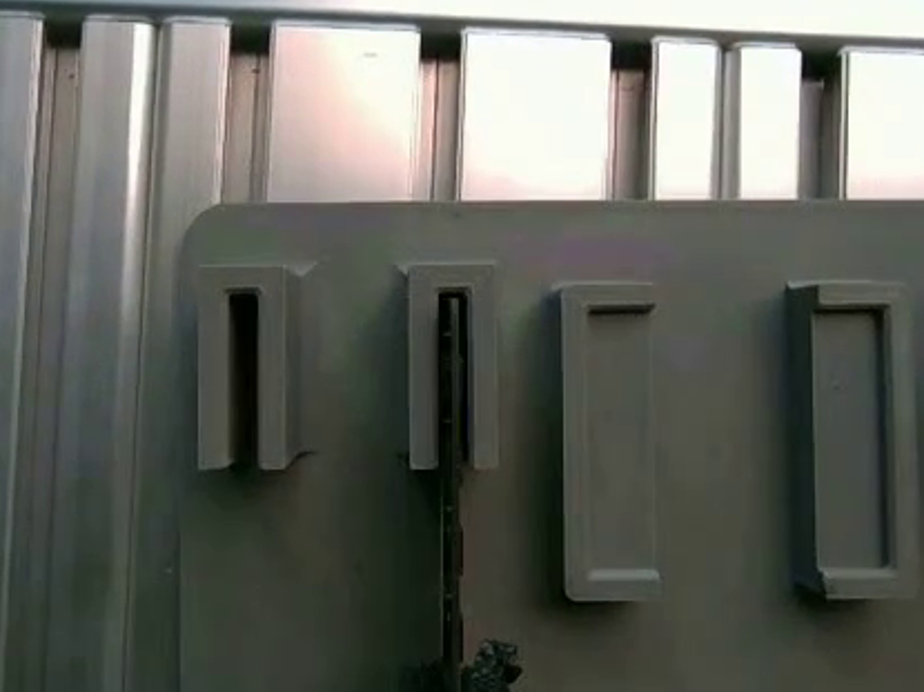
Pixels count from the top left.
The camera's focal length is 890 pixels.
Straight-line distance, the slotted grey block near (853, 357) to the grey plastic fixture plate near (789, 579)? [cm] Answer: ~4.6 centimeters
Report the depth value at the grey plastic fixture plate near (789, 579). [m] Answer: ~0.172 meters
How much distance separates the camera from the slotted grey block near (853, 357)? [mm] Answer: ~165 millimeters
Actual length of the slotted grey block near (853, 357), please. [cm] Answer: ~5.8 centimeters
